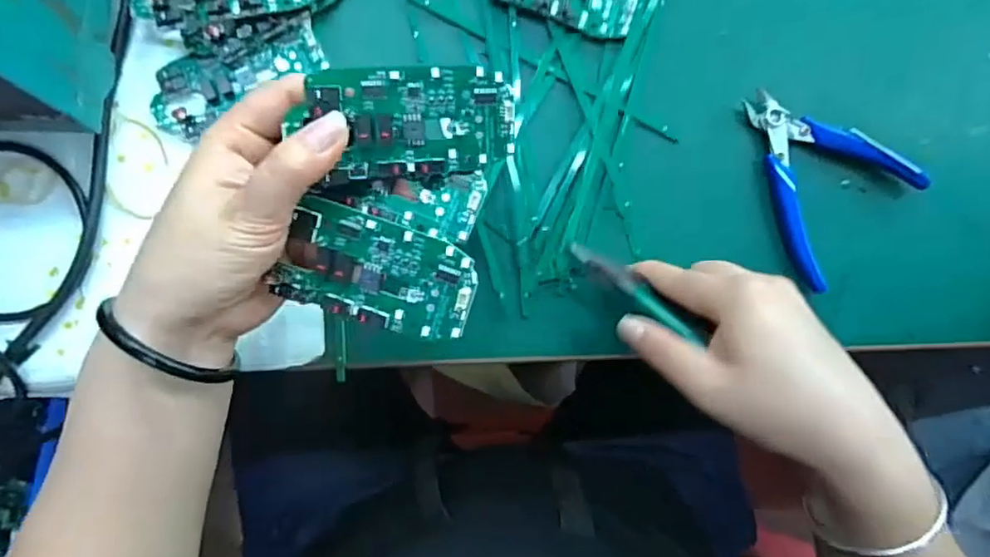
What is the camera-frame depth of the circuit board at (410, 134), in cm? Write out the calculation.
Edge pixels: (282, 131), (512, 112)
Actual size across the view ≈ 10.1 cm
Size in the image = sqrt((512 - 282)^2 + (131 - 112)^2) = 231 px
Focal length ≈ 590 px
Distance = focal length * actual size / size in the image = 590 * 10.1 / 231 = 25.8 cm
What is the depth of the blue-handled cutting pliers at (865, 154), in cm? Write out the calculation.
Edge pixels: (760, 90), (824, 292)
Actual size across the view ≈ 13.4 cm
Size in the image = sqrt((824 - 760)^2 + (292 - 90)^2) = 212 px
Distance = focal length * actual size / size in the image = 590 * 13.4 / 212 = 37.3 cm
